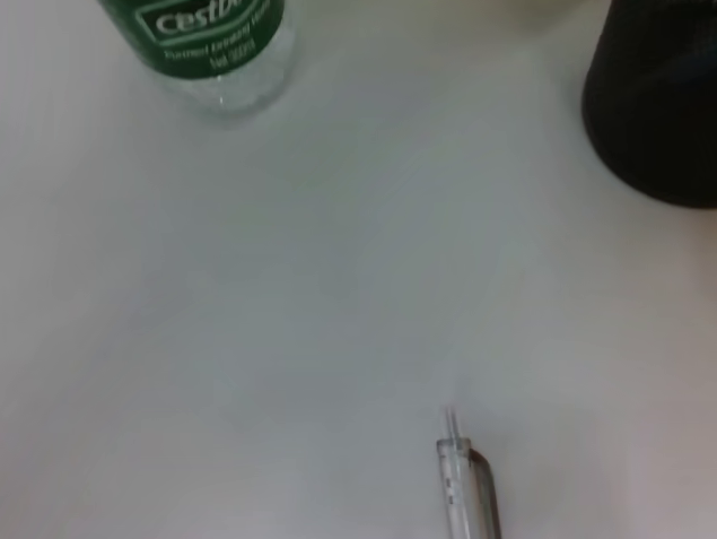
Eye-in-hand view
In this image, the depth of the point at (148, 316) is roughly 24.2 cm.
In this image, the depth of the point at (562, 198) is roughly 23.8 cm.
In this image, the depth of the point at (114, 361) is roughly 23.9 cm.
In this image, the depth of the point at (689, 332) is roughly 21.8 cm.
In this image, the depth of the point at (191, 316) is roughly 24.1 cm.
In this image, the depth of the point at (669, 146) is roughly 20.9 cm.
